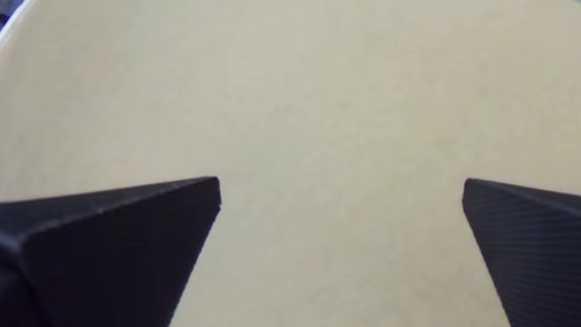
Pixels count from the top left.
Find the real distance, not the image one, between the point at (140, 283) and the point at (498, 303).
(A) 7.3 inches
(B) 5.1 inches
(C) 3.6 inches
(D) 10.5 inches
(D) 10.5 inches
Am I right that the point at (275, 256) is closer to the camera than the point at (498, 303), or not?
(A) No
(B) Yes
(A) No
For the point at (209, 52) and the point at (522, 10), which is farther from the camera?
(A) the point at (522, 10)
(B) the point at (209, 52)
(B) the point at (209, 52)
